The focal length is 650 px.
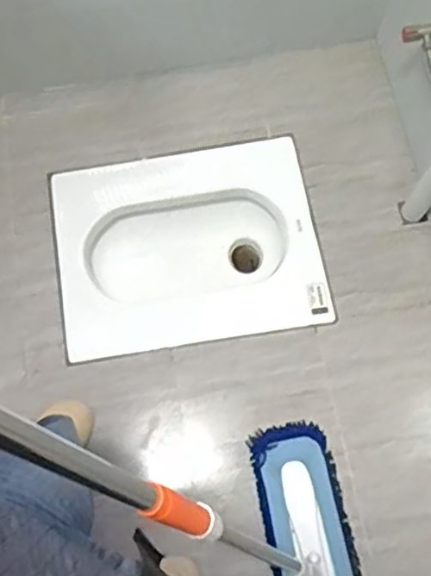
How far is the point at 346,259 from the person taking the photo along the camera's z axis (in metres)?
1.33

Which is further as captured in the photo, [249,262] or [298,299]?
[249,262]

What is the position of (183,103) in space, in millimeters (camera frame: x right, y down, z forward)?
(-71, -407, 1413)

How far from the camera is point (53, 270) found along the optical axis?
4.344 ft

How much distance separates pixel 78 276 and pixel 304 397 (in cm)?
51.3

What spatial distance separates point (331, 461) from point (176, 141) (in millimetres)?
715

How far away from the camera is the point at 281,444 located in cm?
120.4

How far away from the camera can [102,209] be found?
136.7cm

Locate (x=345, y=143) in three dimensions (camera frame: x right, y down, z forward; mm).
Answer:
(279, -311, 1392)

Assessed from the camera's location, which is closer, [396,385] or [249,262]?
[396,385]

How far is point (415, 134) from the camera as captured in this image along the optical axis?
4.394 feet

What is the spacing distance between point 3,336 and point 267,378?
0.52 meters

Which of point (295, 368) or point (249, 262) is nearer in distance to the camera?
point (295, 368)

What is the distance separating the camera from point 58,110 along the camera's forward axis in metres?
1.41

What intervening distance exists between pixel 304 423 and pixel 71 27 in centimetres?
95.1

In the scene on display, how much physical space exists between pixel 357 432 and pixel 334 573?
24.7 centimetres

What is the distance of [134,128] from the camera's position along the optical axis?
1393 mm

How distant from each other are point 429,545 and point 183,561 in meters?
0.43

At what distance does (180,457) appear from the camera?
1.26 m

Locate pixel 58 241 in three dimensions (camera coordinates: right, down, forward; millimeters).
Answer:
(-328, -96, 1340)

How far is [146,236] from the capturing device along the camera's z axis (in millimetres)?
1423
